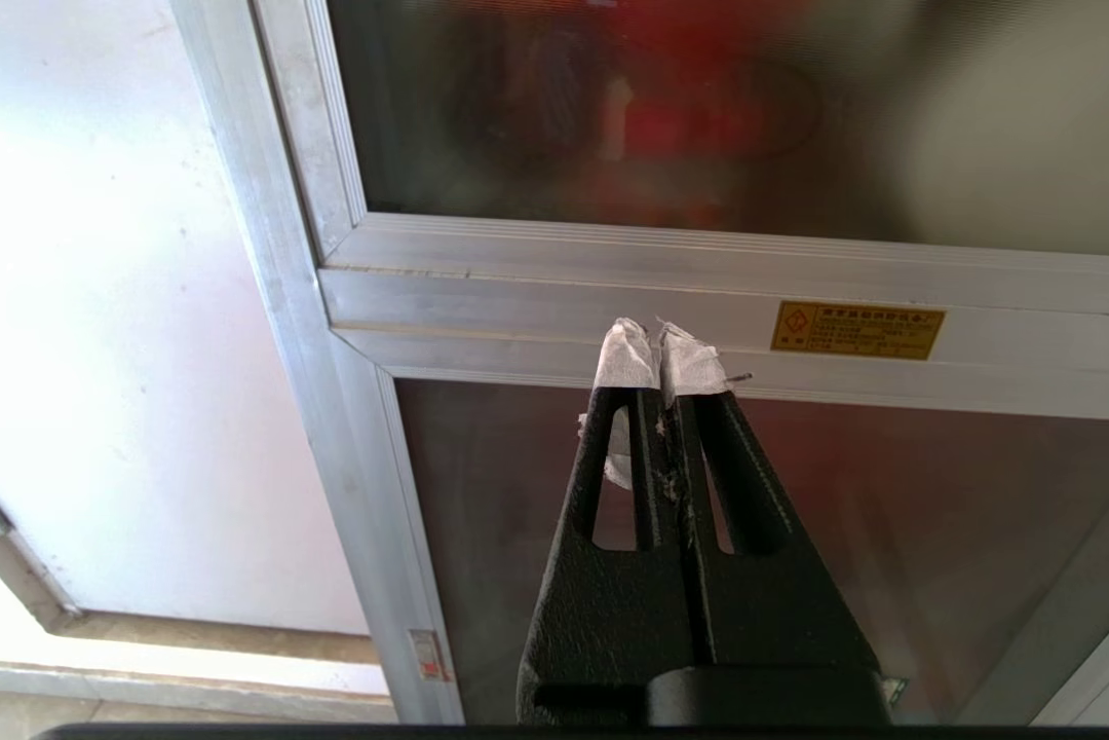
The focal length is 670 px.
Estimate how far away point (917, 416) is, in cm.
40.7
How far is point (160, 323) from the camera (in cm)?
68.8
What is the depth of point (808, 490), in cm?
45.4
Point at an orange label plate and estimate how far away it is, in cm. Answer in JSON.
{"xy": [858, 330], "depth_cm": 36.9}
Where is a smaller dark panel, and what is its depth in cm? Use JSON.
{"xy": [865, 513], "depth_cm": 46.5}
